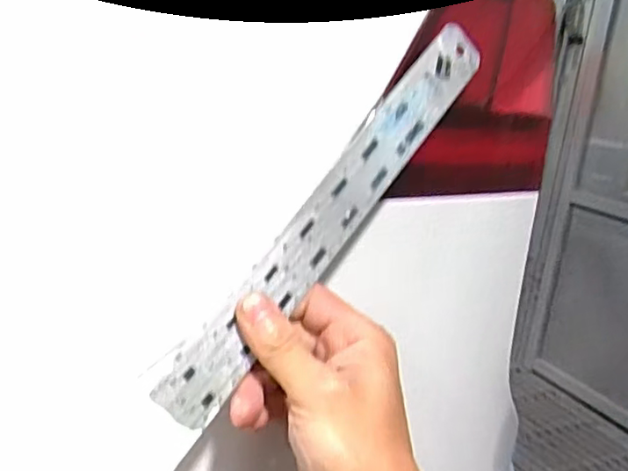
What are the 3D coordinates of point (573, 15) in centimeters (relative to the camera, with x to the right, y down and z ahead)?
(81.6, -69.3, 201.3)

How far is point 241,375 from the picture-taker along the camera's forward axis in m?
0.294

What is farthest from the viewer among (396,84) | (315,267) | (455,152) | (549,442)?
(549,442)

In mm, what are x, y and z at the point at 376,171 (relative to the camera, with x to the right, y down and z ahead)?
(34, -34, 346)

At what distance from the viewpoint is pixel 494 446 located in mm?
532

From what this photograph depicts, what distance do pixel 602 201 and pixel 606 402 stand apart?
60.5 centimetres

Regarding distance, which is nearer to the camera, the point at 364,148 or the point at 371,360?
the point at 371,360

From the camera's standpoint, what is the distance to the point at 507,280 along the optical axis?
1.633 feet

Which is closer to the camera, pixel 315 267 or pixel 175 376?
pixel 175 376

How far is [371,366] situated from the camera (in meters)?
0.289

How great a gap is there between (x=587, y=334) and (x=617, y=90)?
0.741m

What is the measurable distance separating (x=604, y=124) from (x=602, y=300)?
1.763ft

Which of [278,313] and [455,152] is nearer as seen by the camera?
[278,313]

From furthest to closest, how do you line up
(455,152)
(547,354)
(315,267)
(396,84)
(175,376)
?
(547,354) → (455,152) → (396,84) → (315,267) → (175,376)

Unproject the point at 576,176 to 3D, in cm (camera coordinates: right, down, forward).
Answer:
(84.8, -19.1, 206.4)

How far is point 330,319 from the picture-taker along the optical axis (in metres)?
0.307

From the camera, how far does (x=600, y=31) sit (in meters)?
1.937

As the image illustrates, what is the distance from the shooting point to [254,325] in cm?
29.1

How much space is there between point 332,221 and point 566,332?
1922 mm

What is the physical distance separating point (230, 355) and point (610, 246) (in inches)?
71.81

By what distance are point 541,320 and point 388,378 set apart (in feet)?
6.602

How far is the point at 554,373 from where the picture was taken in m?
2.099

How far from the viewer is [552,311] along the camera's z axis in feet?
6.943
